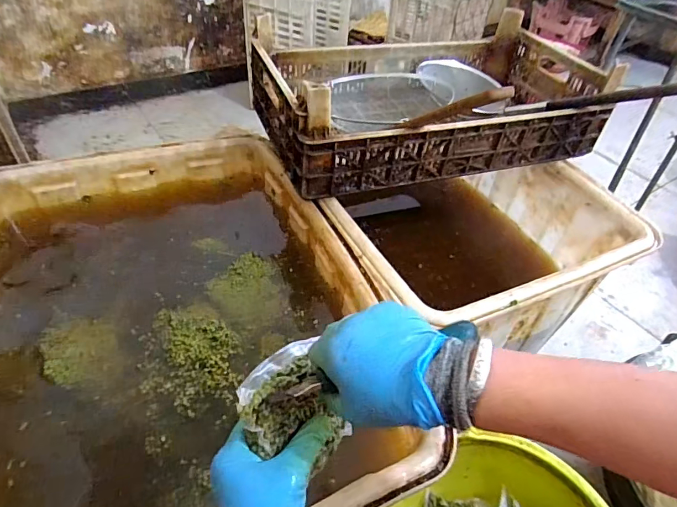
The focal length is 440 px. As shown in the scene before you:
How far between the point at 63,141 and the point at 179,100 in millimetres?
513

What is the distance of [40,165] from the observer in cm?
79.6

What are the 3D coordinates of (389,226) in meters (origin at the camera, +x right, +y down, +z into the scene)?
(0.155, -0.083, 1.323)

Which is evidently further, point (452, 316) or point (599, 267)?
point (599, 267)

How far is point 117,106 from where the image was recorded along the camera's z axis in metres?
1.893

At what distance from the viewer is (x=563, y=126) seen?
2.815 feet

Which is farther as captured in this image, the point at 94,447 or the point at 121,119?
the point at 121,119

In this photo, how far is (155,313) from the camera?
2.183 ft

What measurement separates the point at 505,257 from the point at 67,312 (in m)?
0.941

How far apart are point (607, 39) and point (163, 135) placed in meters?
2.160

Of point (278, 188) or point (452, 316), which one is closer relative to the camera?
point (452, 316)

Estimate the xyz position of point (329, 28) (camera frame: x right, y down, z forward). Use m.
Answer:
(-0.039, -0.936, 1.821)

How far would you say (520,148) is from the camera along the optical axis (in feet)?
2.832

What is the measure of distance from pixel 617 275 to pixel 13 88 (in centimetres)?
218.9

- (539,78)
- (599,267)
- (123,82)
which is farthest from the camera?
(123,82)

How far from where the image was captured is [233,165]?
3.028 feet

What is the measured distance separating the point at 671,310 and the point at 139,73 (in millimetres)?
2112

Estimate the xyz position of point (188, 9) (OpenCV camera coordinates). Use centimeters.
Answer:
(-62.0, -101.2, 181.3)

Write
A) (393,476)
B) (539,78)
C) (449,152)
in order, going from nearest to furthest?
(393,476) < (449,152) < (539,78)

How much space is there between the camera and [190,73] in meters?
1.956

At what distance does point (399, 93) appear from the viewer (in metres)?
1.084

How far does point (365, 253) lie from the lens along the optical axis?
2.270 feet

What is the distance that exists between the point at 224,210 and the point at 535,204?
27.41 inches
